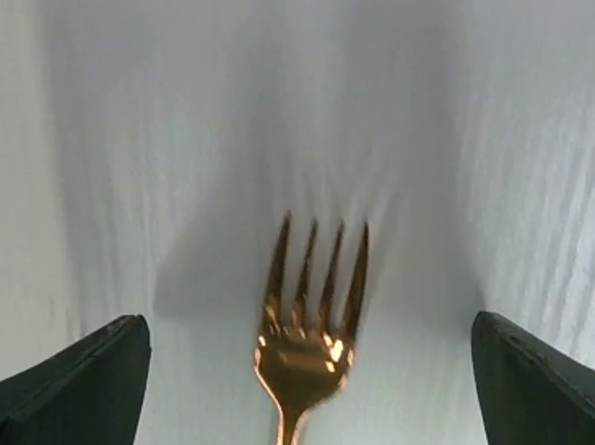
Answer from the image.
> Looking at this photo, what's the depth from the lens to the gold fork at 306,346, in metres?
It's roughly 0.155 metres from the lens.
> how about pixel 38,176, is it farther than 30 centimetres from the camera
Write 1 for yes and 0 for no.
0
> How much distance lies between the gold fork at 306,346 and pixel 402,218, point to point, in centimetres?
roughly 4.0 centimetres
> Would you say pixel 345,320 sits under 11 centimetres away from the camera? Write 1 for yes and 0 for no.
0
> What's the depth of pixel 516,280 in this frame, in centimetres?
It's roughly 14.4 centimetres from the lens.
